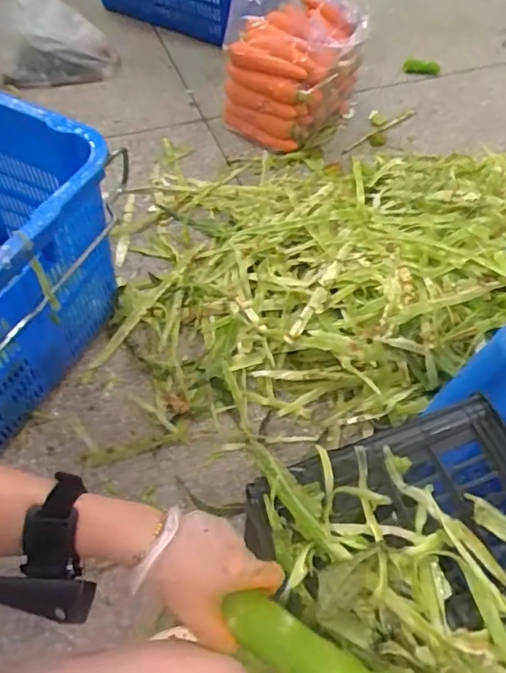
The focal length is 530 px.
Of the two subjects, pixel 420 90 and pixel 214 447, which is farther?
pixel 420 90

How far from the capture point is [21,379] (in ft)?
2.683

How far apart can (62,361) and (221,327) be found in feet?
0.892

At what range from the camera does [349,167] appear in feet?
4.033

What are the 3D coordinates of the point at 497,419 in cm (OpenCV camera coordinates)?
(26.8, 9.1, 57.9)

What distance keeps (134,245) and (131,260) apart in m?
0.036

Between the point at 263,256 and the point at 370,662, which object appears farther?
the point at 263,256

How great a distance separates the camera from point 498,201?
0.951 m

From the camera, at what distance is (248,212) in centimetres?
116.4

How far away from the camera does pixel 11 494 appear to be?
40.6 cm

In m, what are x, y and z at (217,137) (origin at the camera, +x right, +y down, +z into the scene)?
(-0.089, -0.496, 1.311)

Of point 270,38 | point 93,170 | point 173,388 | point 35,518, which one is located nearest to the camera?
point 35,518

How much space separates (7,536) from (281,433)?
559 mm

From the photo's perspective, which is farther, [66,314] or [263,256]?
[263,256]

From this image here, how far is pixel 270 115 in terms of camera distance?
3.961ft

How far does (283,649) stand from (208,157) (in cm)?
105.3

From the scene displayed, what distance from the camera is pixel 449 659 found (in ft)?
1.499

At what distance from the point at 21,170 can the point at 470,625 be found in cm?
88.3

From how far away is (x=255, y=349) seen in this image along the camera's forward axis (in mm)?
945

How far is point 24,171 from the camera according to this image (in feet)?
2.904

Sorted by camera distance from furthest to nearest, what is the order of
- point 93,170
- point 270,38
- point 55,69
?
point 55,69, point 270,38, point 93,170

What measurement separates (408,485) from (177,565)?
24.9cm

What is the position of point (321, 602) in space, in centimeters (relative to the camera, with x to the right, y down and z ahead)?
(5.9, 22.6, 46.4)
